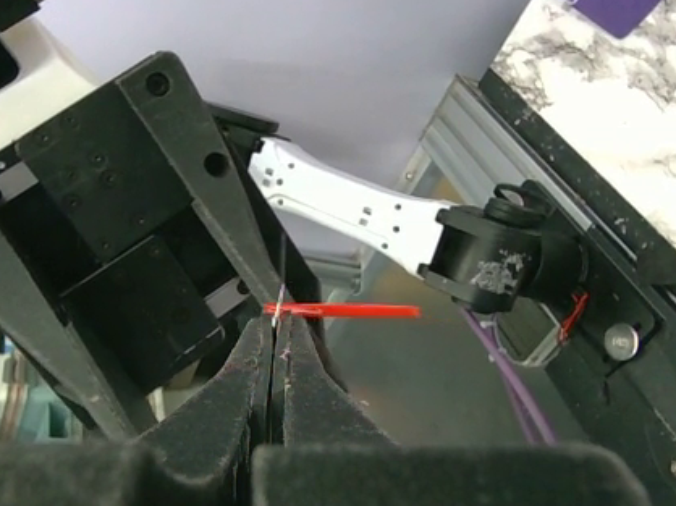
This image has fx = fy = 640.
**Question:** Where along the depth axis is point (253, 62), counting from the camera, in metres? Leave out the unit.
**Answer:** 0.67

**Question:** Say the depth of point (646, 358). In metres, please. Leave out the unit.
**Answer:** 0.51

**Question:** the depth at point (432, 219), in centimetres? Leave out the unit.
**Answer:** 51

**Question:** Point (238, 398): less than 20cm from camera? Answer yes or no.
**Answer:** Yes

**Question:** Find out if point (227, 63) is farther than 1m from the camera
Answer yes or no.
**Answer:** No

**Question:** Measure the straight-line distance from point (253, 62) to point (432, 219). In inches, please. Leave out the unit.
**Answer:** 12

